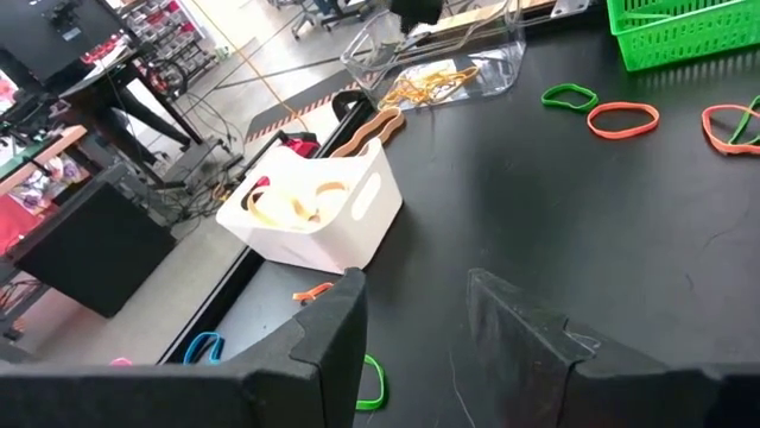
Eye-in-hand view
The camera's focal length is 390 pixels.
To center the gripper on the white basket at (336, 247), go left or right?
Hmm, left.
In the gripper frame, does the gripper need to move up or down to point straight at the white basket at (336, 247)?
Move the gripper down.
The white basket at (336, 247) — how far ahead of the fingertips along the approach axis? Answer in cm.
The white basket at (336, 247) is 25.0 cm ahead.
